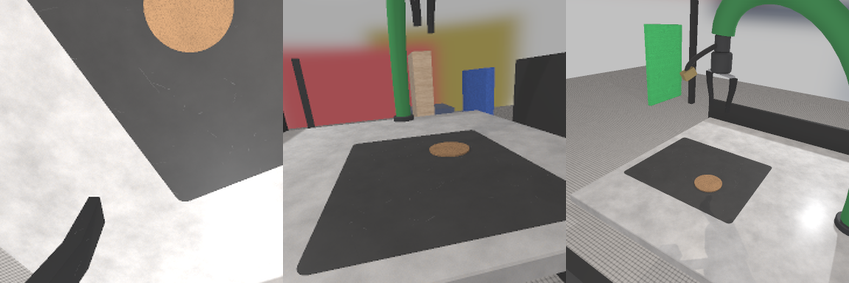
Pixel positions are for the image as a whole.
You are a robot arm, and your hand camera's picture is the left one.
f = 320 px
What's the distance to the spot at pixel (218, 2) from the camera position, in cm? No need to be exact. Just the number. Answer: 33
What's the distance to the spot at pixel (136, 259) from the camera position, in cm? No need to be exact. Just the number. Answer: 60
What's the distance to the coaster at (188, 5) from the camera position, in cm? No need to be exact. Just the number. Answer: 34
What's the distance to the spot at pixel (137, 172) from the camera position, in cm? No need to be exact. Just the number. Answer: 49
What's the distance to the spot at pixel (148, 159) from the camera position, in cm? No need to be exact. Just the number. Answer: 47
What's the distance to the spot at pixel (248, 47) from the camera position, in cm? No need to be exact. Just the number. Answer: 35
